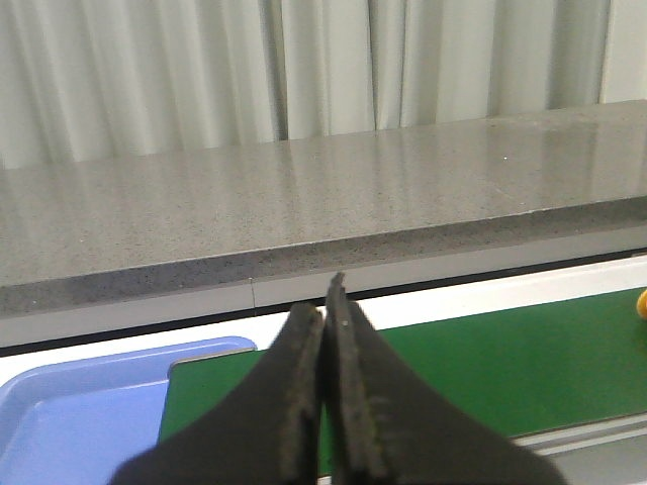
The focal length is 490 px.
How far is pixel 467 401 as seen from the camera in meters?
0.38

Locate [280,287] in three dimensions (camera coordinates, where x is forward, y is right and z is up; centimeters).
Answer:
(64.3, -5.7, -8.8)

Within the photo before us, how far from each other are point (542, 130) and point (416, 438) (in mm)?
1127

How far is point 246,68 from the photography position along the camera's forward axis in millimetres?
1144

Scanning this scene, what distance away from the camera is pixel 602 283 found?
25.61 inches

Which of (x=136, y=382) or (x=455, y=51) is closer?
(x=136, y=382)

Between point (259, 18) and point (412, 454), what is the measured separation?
1.16 meters

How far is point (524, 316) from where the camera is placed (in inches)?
18.70

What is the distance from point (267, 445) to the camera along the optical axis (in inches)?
2.55

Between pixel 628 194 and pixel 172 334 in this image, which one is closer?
pixel 172 334

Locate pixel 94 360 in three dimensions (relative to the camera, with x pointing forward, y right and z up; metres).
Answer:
(0.532, -0.245, -0.149)

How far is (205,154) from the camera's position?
1161 mm

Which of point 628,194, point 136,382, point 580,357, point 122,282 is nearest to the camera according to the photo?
point 580,357

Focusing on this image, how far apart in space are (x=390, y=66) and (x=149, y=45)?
1.805 ft

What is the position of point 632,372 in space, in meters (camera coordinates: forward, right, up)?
(0.393, 0.242, -0.120)

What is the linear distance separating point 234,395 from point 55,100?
1.21 meters

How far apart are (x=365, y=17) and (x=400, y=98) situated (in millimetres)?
210

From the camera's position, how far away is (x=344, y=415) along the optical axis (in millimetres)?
81

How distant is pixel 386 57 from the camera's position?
3.865 ft

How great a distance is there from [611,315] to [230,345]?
0.38 meters

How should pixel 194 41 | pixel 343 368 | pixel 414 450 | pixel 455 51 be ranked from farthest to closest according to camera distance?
pixel 455 51 → pixel 194 41 → pixel 343 368 → pixel 414 450

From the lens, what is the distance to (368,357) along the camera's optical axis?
0.09 meters

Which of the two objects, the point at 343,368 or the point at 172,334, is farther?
the point at 172,334
